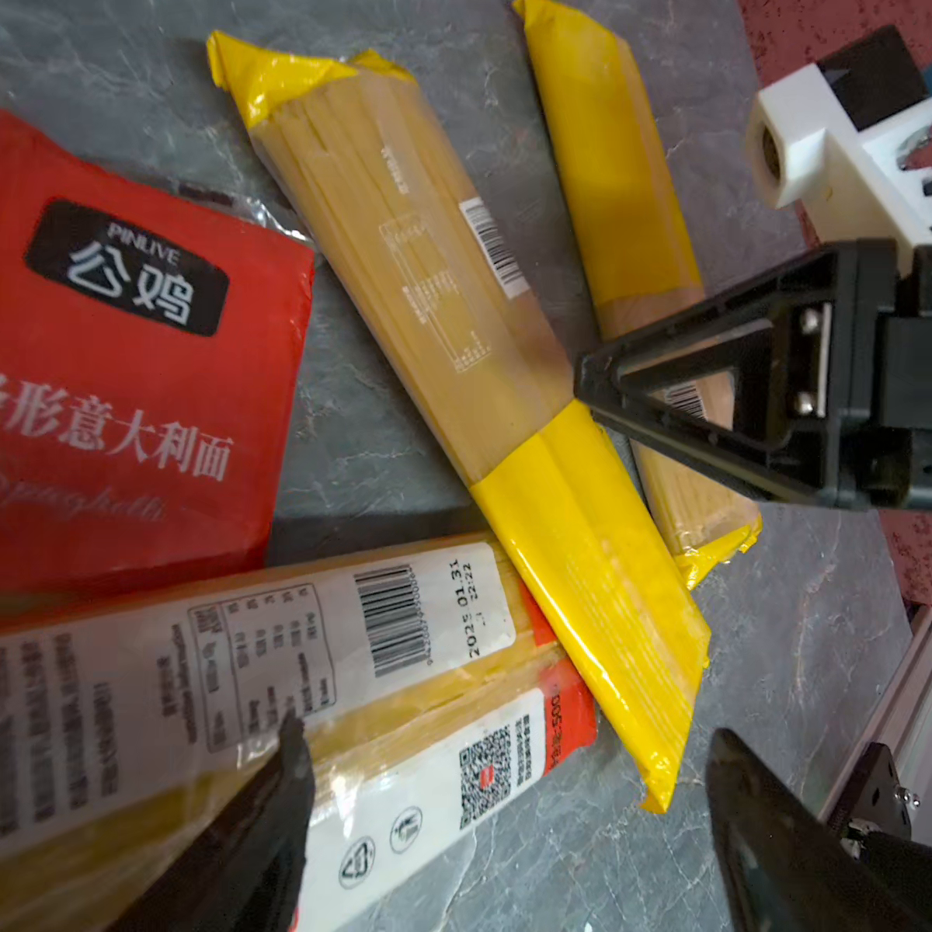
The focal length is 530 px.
Prompt: How far away from the viewer does the long red spaghetti bag seen at (133, 669) sit in mm?
Response: approx. 107 millimeters

Prompt: How much should the claw move across and up or down to aim at the long red spaghetti bag seen at (133, 669) in mm?
Response: 76 millimeters to the left, then 5 millimeters up

